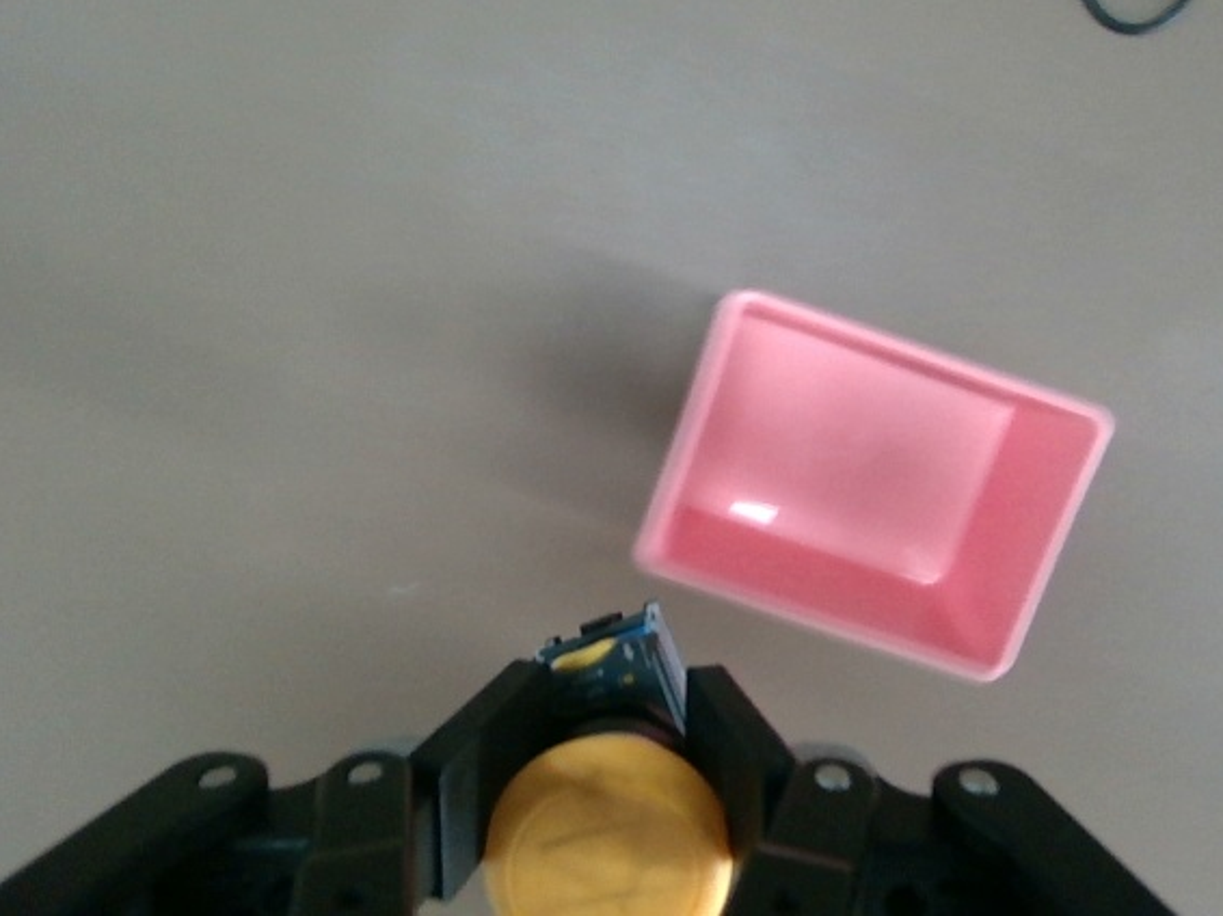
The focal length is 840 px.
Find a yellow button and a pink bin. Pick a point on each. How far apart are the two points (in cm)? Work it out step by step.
Yellow button: at (610, 828), depth ≈ 12.7 cm
Pink bin: at (863, 485), depth ≈ 37.2 cm
Gap in the image plane ≈ 9.6 cm
Depth gap = 37.2 − 12.7 = 24.5 cm
Straight-line distance = √(gap in the image plane² + depth gap²) = √(9.6² + 24.5²) = 26.3 cm
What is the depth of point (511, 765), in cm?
13.5
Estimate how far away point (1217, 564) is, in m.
0.374
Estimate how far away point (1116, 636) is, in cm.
38.1
